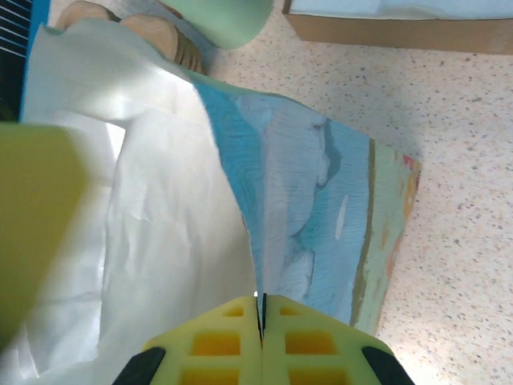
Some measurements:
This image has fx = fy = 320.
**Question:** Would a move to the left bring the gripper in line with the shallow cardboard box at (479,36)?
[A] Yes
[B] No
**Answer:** B

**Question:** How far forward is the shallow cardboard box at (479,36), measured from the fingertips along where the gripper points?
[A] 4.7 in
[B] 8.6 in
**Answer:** B

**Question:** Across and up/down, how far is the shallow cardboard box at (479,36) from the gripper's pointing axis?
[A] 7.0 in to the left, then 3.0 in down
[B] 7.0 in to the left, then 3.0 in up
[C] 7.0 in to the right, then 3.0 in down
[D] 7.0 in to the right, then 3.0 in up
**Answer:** D

